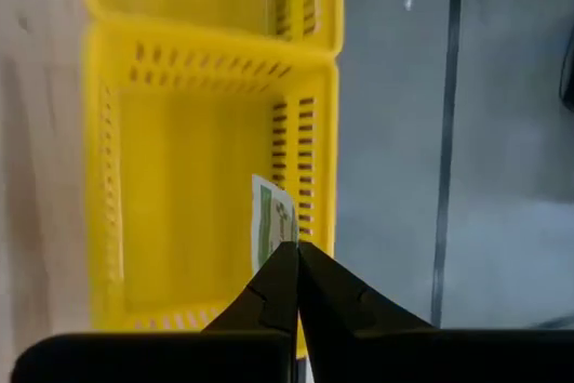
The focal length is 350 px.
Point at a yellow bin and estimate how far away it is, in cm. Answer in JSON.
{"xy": [143, 162], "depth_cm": 18.9}
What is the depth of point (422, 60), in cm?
144.3
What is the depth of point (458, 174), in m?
1.604
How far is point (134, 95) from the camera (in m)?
0.182
